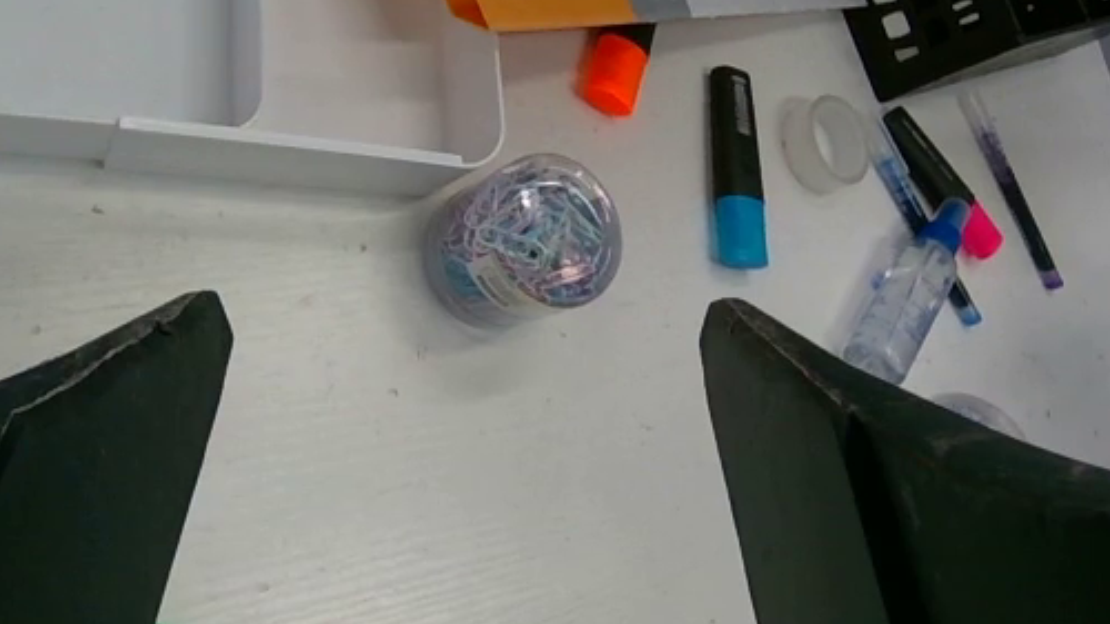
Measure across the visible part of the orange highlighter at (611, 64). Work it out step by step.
Actual size: about 2.7 cm
Edges: (587, 58), (643, 72)
Apparent size = sqrt((643 - 587)^2 + (72 - 58)^2) = 58 px
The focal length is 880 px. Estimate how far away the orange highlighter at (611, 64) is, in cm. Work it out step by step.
Distance from the camera = focal length * actual size / apparent size = 880 * 2.7 / 58 = 41.0 cm
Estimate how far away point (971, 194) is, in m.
0.52
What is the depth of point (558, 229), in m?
0.32
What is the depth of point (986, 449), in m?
0.08
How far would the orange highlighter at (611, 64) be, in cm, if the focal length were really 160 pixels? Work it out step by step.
Distance from the camera = focal length * actual size / apparent size = 160 * 2.7 / 58 = 7.4 cm
